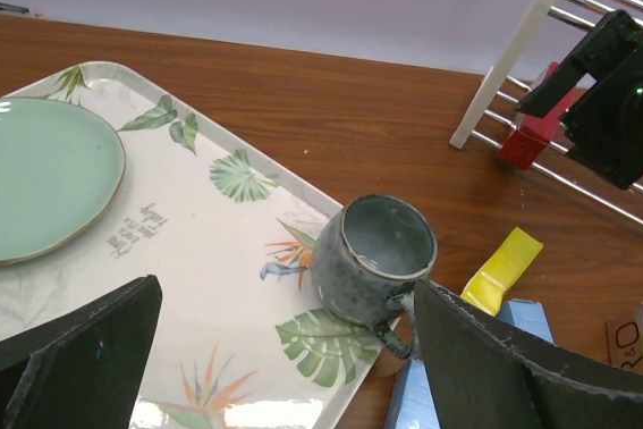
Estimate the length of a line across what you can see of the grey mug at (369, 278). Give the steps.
Real span ≈ 10.7 cm
Opposite edges: (360, 324), (386, 195)
Span in pixels = √((386 - 360)² + (324 - 195)²) = 132 px
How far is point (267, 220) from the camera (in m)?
0.432
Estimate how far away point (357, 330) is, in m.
0.381
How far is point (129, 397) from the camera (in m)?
0.123
